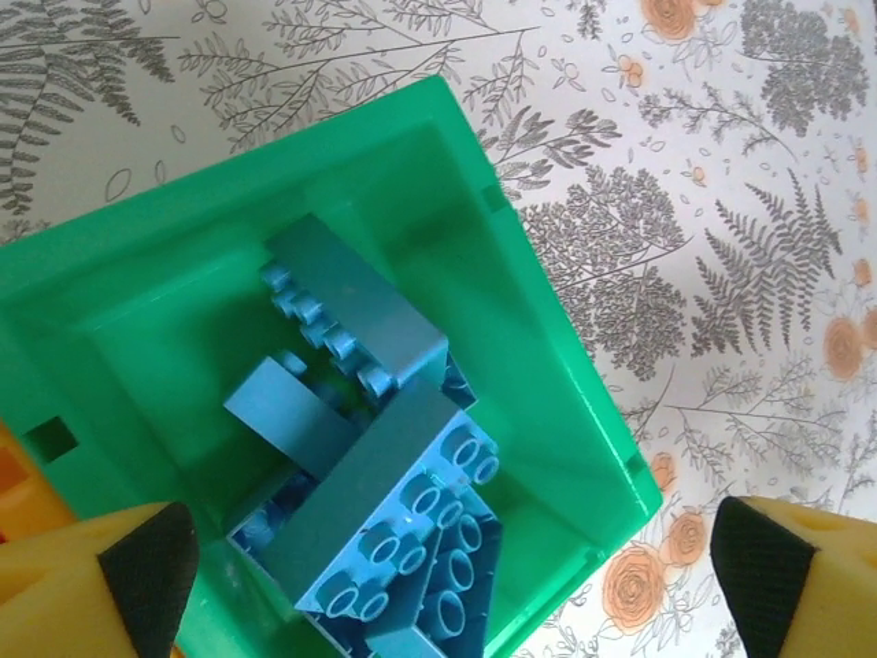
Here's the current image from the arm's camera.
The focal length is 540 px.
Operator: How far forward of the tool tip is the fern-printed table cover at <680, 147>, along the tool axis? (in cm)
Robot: 23.2 centimeters
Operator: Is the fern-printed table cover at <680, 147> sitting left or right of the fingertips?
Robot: right
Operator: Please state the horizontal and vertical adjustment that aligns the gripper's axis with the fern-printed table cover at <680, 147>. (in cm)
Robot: right: 12.5 centimeters; up: 3.5 centimeters
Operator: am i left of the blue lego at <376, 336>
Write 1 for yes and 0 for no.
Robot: 0
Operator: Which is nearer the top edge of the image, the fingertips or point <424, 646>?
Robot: the fingertips
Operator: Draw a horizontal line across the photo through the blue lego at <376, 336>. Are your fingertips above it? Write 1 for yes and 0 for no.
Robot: 0
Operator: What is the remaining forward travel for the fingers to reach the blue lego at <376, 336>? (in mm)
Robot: 69 millimeters
